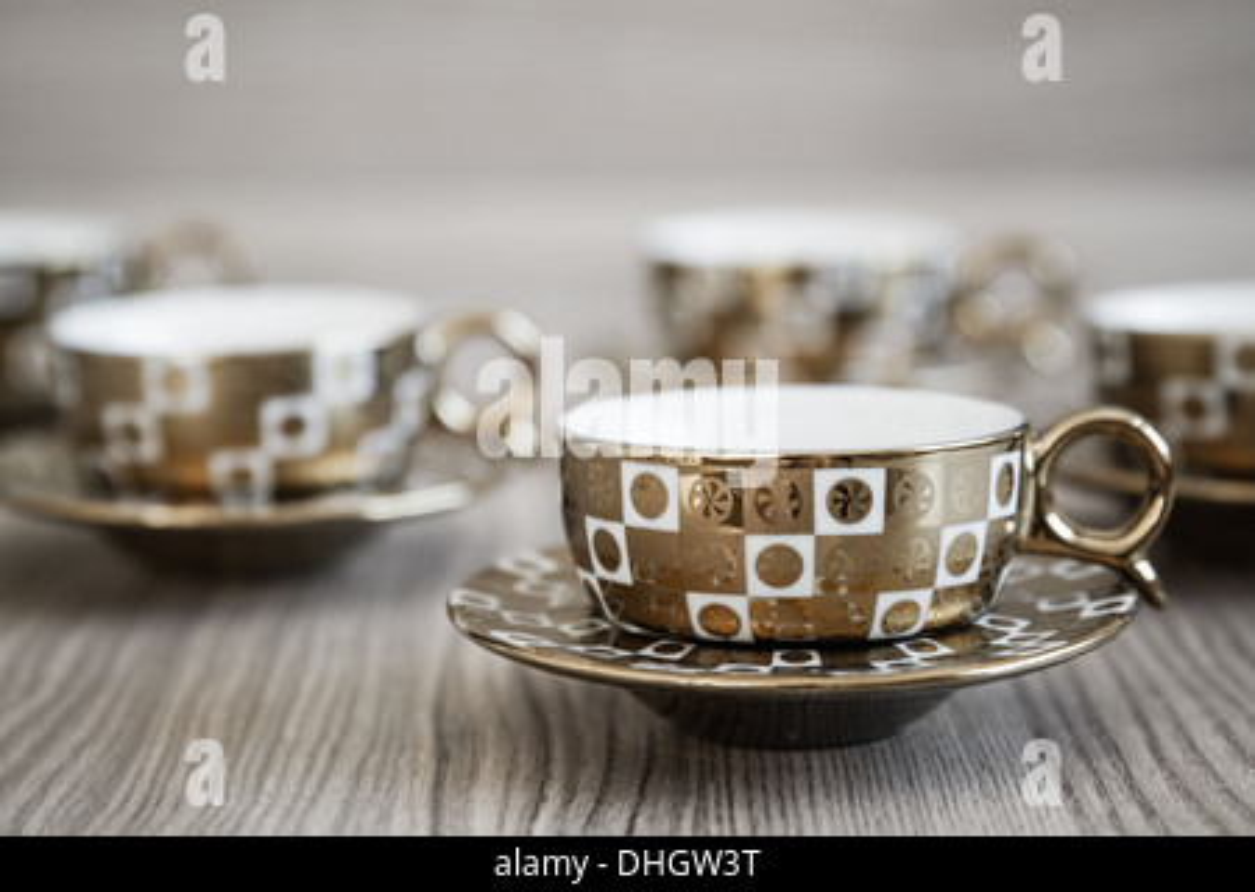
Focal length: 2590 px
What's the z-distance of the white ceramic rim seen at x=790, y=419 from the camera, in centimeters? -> 60.7 centimeters
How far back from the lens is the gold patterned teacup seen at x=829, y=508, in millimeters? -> 525 millimeters
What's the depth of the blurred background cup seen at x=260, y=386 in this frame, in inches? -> 26.1 inches
